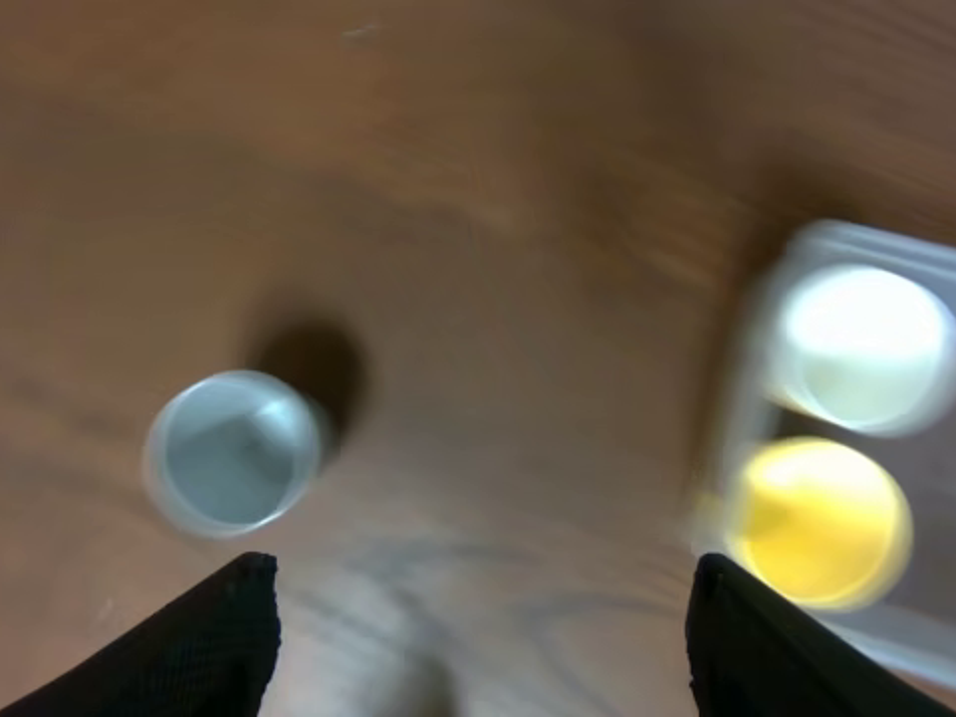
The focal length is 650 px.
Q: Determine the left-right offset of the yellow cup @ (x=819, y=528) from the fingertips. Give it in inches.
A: Right by 6.5 in.
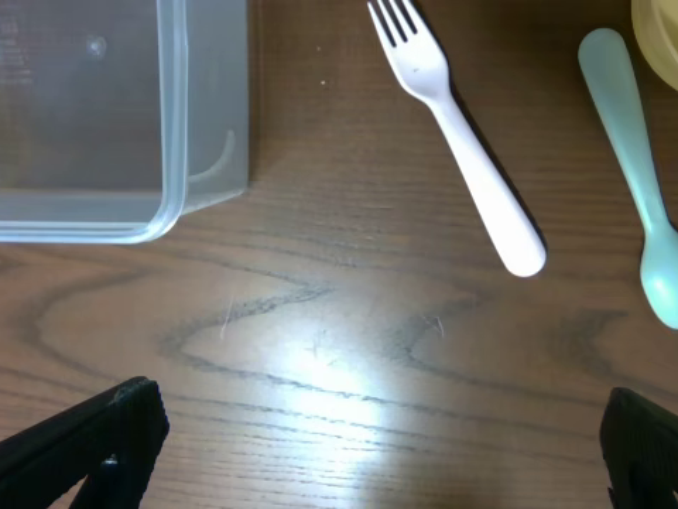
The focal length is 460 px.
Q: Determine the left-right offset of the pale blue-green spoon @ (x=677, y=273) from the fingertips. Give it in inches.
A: Right by 6.0 in.
